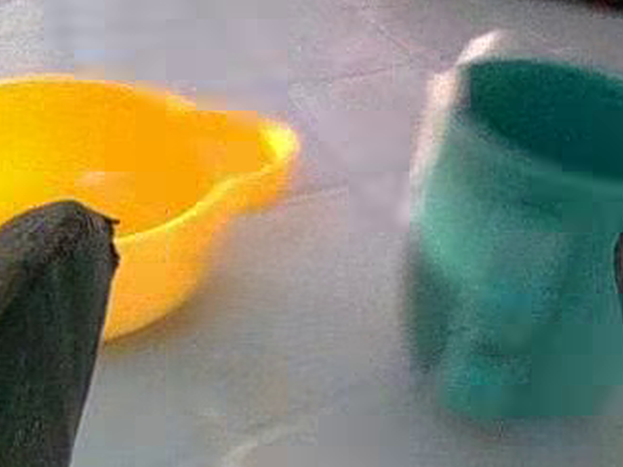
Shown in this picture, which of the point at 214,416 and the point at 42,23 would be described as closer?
the point at 214,416

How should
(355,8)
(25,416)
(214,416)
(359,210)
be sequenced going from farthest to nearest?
(355,8) → (359,210) → (214,416) → (25,416)

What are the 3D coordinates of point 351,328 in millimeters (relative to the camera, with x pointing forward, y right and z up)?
(258, 13, -31)

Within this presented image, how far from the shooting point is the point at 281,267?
0.28 meters

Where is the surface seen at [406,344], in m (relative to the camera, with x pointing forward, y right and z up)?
(0.255, 0.031, -0.036)

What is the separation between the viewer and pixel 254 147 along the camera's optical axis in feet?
0.82

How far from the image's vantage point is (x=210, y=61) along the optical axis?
17.13 inches

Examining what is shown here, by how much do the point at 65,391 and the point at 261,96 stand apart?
0.33 metres

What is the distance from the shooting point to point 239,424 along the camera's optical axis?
221 mm

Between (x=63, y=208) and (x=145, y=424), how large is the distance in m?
0.14

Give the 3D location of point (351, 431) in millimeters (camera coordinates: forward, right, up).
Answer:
(224, 11, -56)

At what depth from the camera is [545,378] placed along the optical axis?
20.1 centimetres

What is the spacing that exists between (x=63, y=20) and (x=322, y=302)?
0.30 metres

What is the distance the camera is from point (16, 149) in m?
0.25

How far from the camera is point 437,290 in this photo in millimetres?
212

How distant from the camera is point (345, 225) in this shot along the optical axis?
310mm

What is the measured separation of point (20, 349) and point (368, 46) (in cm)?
43.6

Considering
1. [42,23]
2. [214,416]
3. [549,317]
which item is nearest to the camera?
[549,317]

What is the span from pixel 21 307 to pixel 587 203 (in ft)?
0.44

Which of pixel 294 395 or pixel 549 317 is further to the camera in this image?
pixel 294 395

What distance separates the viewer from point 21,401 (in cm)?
7.2

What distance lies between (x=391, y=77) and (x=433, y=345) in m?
0.25

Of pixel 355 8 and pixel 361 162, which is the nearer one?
pixel 361 162
